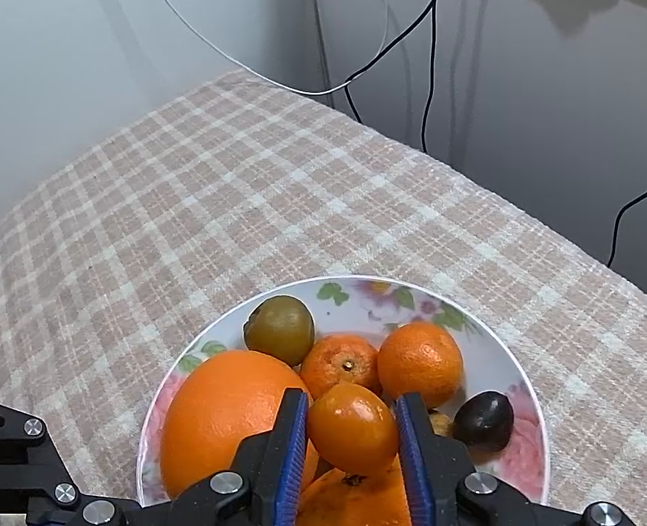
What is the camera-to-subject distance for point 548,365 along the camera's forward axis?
0.196 metres

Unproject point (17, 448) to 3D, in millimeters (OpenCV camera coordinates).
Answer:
(-105, 59, 104)

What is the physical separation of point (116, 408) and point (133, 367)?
1.12 inches

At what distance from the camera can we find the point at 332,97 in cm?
62.2

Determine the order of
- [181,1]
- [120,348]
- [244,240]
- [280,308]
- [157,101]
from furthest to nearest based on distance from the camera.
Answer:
[157,101]
[181,1]
[244,240]
[120,348]
[280,308]

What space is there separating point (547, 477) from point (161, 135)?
450 millimetres

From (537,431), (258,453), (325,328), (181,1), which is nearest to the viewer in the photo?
(258,453)

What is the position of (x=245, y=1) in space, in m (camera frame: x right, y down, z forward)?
(-0.104, -0.338, 0.461)

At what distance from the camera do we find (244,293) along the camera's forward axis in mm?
261

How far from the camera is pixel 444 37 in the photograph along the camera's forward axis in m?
0.396

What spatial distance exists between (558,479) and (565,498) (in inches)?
0.41

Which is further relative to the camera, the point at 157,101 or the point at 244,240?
the point at 157,101

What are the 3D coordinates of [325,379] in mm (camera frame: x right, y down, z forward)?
(0, 49, 173)

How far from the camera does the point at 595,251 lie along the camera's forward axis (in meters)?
0.386

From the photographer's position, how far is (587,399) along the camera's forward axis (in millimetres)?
179

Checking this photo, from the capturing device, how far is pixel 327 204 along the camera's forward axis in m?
0.301

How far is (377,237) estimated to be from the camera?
0.896ft

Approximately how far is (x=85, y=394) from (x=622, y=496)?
0.310m

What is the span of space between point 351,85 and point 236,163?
0.303 meters

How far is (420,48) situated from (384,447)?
1.493 ft

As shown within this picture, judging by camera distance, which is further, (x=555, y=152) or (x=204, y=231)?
(x=555, y=152)

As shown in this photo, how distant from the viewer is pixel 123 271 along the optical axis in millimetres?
293

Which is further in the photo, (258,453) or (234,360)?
(234,360)
